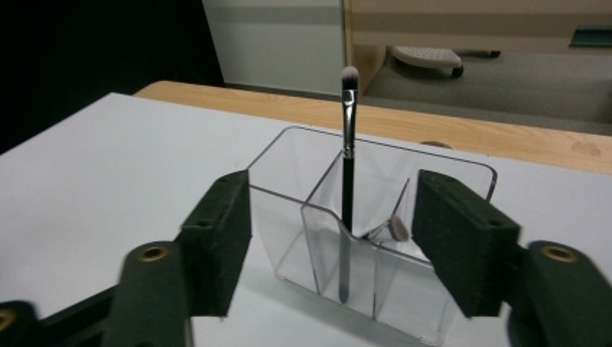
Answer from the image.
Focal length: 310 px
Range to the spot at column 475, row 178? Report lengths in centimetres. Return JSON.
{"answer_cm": 16.8}
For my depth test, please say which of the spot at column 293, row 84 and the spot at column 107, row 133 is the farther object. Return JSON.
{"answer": "spot at column 293, row 84"}
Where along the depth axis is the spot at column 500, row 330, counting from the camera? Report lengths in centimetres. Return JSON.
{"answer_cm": 19.3}
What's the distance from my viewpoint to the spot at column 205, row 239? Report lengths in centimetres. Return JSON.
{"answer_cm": 6.7}
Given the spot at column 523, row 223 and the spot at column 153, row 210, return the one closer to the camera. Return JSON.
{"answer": "spot at column 523, row 223"}
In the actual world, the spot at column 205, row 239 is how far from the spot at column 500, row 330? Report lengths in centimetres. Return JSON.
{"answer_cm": 20.7}
